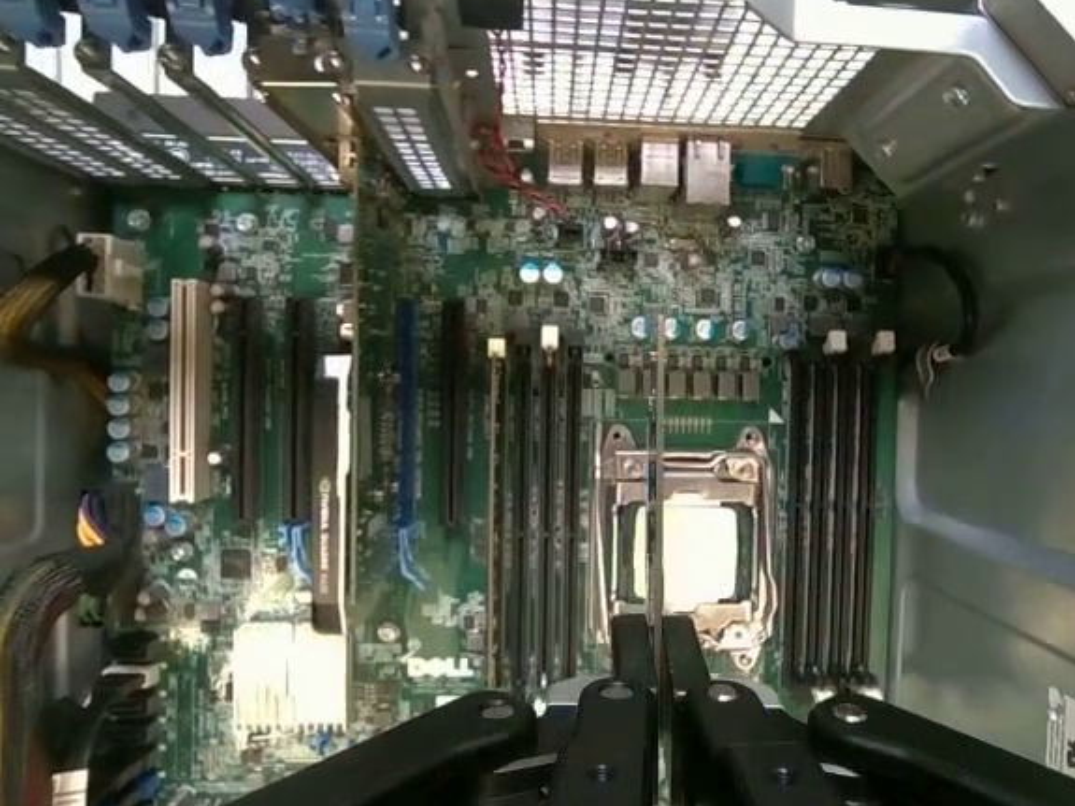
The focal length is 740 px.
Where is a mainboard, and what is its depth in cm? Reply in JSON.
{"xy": [401, 517], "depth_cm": 28.9}
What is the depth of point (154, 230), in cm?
29.1
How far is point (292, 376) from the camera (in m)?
0.291
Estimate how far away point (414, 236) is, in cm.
29.9
